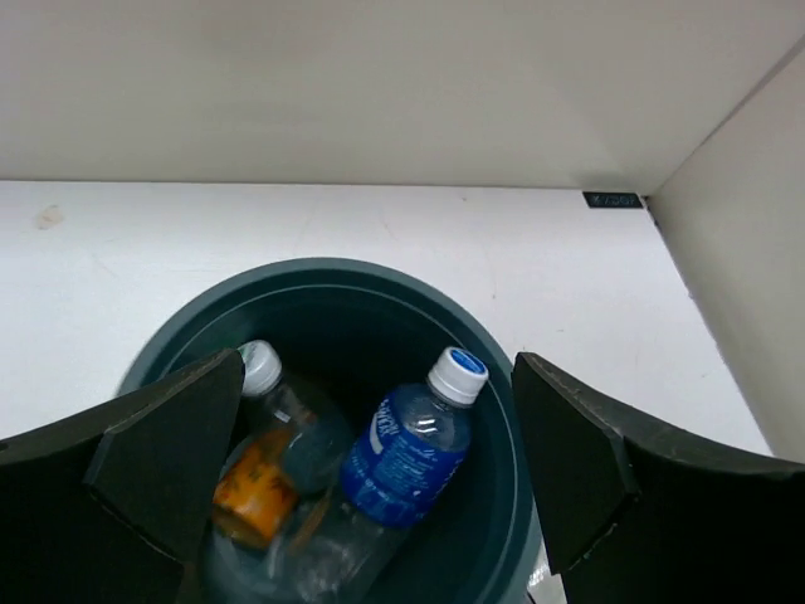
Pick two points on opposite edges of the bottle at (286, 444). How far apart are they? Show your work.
True size ≈ 12.3 cm
Edge pixels: (270, 541), (298, 380)
Size in pixels = √((298 - 270)² + (541 - 380)²) = 163 px
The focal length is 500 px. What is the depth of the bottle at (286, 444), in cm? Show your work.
Depth = focal length · true size / size in pixels = 500 · 12.3 / 163 = 37.7 cm
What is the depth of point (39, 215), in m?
0.525
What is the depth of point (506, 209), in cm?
70.2
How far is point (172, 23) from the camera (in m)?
0.438
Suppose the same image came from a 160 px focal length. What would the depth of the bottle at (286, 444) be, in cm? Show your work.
Depth = focal length · true size / size in pixels = 160 · 12.3 / 163 = 12.1 cm
